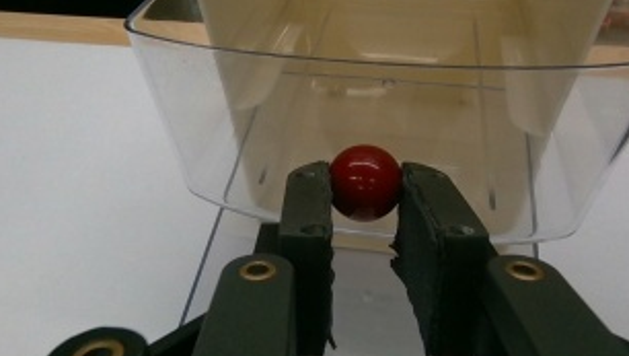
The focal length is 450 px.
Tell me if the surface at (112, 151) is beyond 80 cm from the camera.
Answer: no
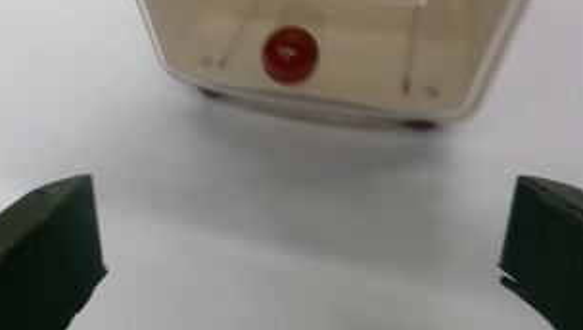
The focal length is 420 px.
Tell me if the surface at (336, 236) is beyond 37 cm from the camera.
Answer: no
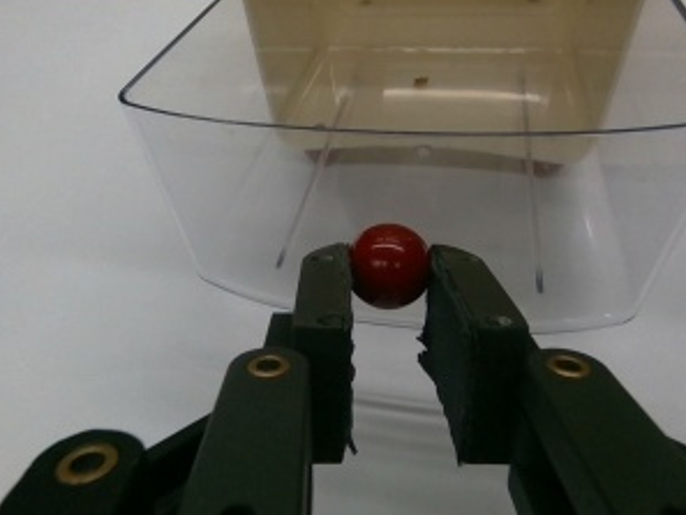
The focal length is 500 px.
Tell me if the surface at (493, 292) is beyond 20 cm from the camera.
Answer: no
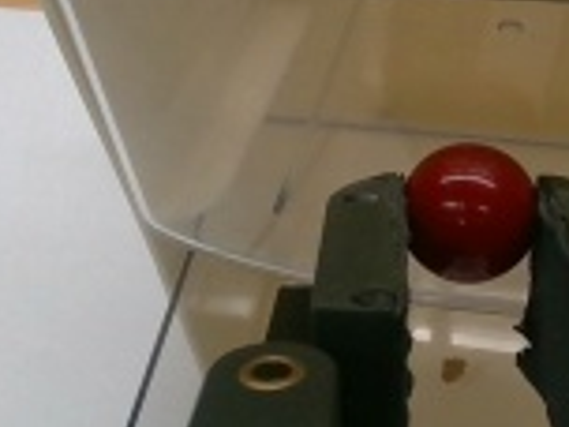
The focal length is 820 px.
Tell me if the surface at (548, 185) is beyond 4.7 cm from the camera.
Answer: yes
